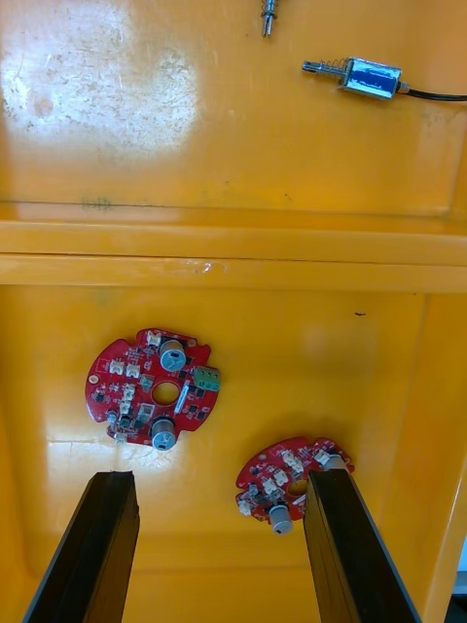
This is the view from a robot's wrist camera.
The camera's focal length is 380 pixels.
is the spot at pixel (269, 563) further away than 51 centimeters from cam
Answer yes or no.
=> No.
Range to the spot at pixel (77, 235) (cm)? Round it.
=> The spot at pixel (77, 235) sits about 18 centimeters away.
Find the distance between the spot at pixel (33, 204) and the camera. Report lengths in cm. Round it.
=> That's 23 centimeters.
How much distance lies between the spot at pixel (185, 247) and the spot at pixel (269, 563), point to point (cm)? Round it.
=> ~30 centimeters
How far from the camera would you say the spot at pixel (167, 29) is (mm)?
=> Looks like 212 millimeters.
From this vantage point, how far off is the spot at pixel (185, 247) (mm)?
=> Around 184 millimeters.
